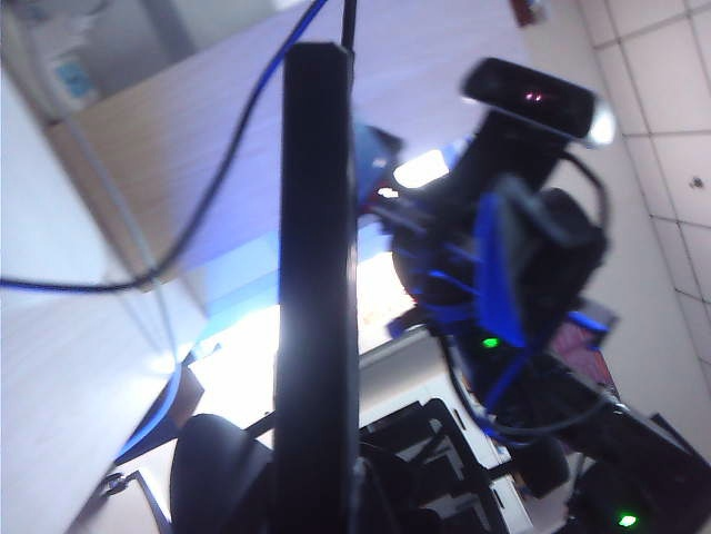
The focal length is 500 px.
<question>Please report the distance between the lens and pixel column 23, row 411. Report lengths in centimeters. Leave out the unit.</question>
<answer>34.7</answer>
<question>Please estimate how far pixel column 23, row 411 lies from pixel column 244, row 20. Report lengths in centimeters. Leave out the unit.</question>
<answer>49.2</answer>
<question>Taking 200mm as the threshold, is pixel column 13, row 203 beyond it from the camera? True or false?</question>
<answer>true</answer>
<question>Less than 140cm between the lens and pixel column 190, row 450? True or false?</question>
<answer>true</answer>
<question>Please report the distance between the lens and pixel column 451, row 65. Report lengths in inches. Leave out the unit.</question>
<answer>21.2</answer>
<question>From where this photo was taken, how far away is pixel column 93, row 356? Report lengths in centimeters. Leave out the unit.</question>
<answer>44.7</answer>
